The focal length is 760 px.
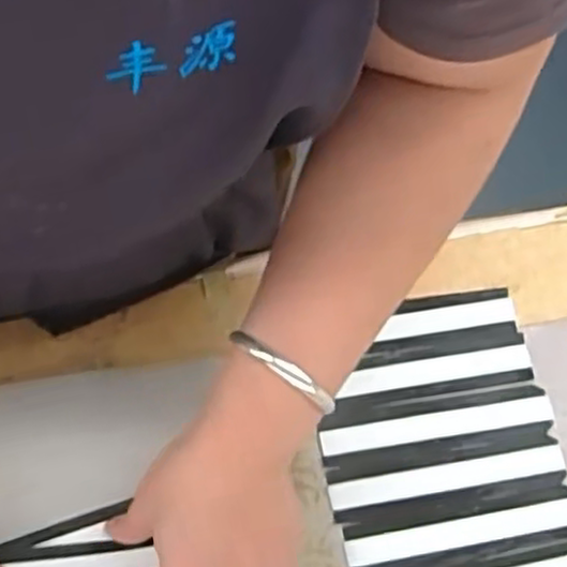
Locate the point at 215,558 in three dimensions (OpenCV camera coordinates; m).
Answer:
(-0.032, 0.129, 0.339)

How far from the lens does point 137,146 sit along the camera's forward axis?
10.45 inches

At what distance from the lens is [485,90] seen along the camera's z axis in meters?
0.32

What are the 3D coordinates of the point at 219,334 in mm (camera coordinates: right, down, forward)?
(-41, 34, 478)

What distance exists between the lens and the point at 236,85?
9.48 inches

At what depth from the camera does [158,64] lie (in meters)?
0.23

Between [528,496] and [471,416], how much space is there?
0.189 feet

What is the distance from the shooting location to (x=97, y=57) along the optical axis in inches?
8.59

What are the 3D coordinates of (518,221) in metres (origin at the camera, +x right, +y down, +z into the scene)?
(0.153, -0.036, 0.538)

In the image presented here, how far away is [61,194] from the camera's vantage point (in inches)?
11.26

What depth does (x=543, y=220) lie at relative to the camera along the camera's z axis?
0.54m

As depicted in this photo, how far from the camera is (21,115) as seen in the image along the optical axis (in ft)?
0.76

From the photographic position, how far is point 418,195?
0.33 meters
